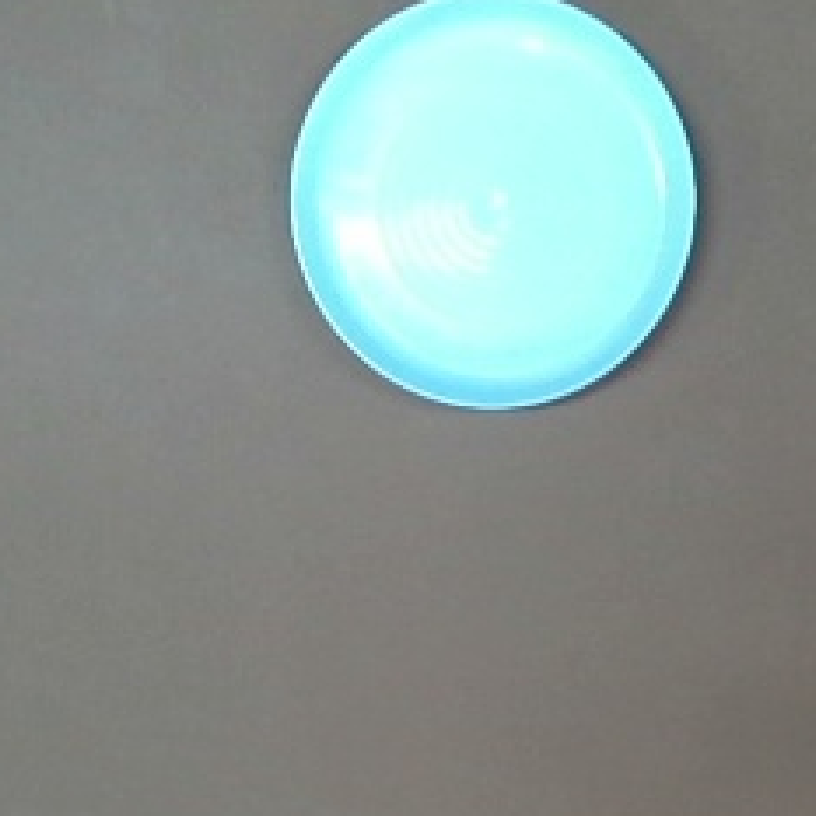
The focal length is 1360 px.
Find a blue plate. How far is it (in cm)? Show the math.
Position in the image: (495, 162)
Endpoints: (292, 199), (695, 199)
Size in the image = 695 - 292 = 403 px
Actual size ≈ 18.5 cm
Depth = focal length * actual size / size in the image = 1360 * 18.5 / 403 = 62.4 cm
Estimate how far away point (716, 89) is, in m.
0.622
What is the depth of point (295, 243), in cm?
64.1
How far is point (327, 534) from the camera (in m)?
0.667
